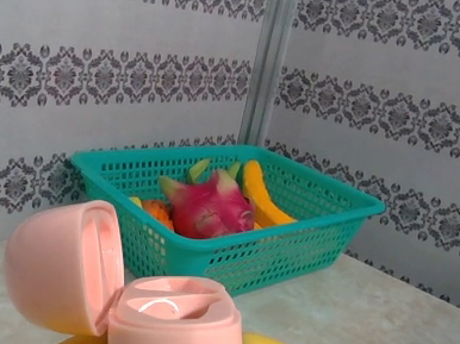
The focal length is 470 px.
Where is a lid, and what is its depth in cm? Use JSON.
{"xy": [64, 266], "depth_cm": 7.3}
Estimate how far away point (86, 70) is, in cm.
58.5
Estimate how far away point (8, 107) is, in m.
0.527
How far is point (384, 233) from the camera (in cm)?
74.1
